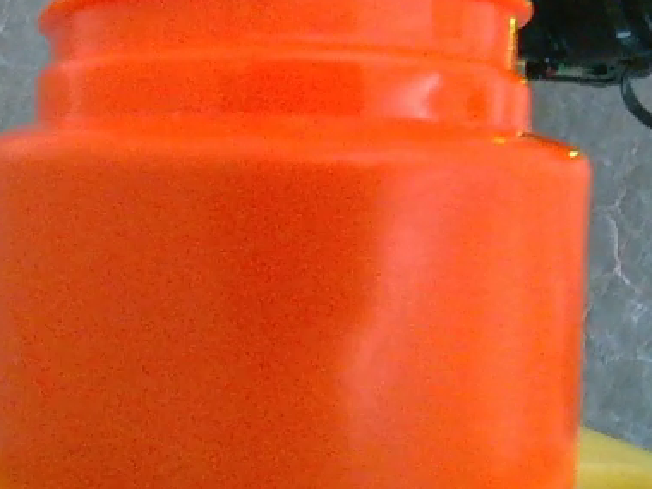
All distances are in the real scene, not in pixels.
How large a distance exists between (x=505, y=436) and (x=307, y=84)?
3.1cm

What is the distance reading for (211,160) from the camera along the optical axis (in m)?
0.046

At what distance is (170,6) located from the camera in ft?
0.162

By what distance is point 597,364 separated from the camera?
360 mm

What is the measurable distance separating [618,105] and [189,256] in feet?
1.443

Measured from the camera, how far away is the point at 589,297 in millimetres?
373

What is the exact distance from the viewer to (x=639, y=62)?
0.978 feet

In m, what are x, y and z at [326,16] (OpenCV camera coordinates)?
(0.000, -0.017, 0.049)

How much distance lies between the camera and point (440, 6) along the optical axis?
0.173ft

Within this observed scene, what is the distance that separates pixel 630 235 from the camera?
1.306 feet

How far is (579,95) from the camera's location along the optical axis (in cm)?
42.4

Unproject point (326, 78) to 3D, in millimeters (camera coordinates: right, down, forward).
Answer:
(0, -12, 49)

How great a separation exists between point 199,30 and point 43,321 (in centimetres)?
2.5

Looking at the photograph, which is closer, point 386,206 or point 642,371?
point 386,206

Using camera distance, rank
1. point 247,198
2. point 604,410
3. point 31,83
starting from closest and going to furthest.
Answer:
1. point 247,198
2. point 31,83
3. point 604,410

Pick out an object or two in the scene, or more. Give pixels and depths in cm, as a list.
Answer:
- orange cylindrical plastic bottle (278, 290): 4.8 cm
